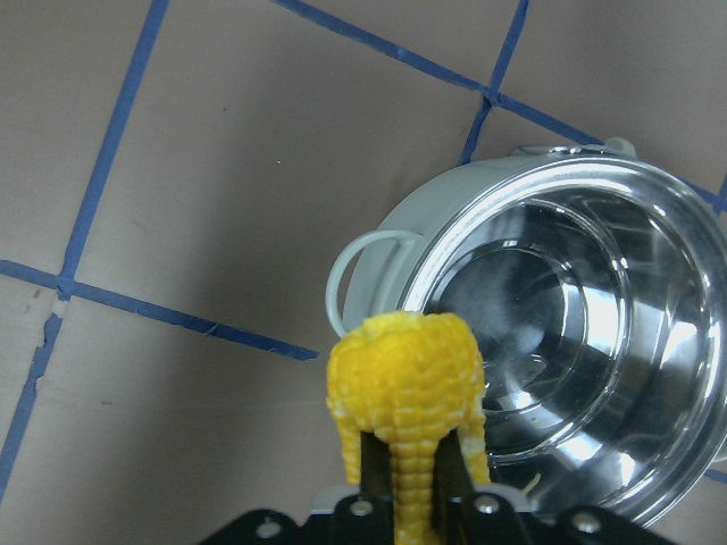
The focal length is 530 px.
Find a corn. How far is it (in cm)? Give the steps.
Location: (404, 374)
Edges: (339, 431), (483, 424)
Apparent size = sqrt((483 - 339)^2 + (431 - 424)^2) = 144 px
True size: about 4.4 cm
Depth = focal length * true size / apparent size = 530 * 4.4 / 144 = 16.2 cm
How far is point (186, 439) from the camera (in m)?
0.40
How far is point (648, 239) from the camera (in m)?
0.34
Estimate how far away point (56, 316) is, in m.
0.37
